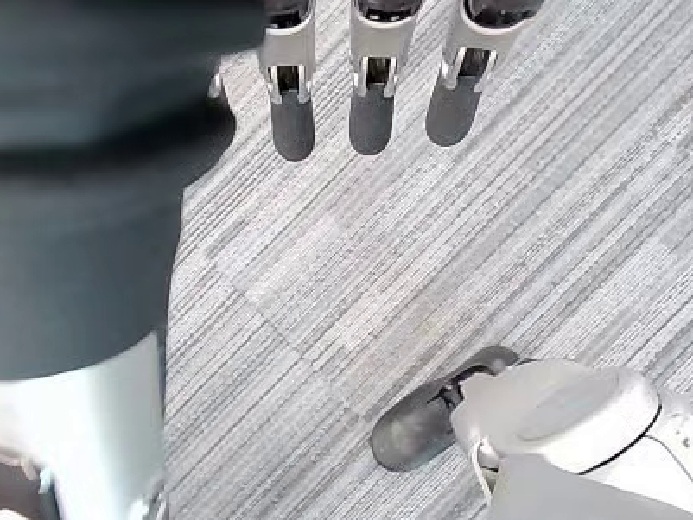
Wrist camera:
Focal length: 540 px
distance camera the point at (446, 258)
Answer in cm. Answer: approx. 59 centimeters
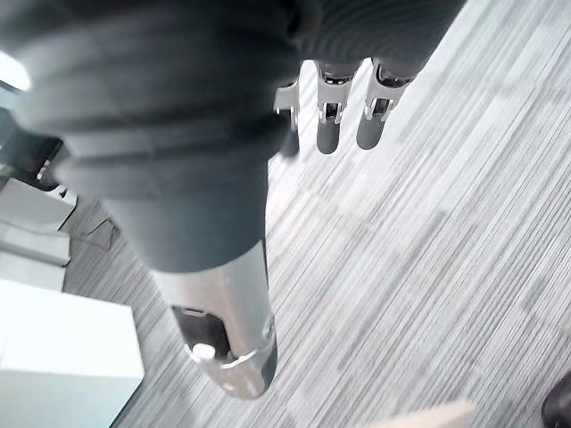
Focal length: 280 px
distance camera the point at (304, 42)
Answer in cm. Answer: approx. 7 centimeters
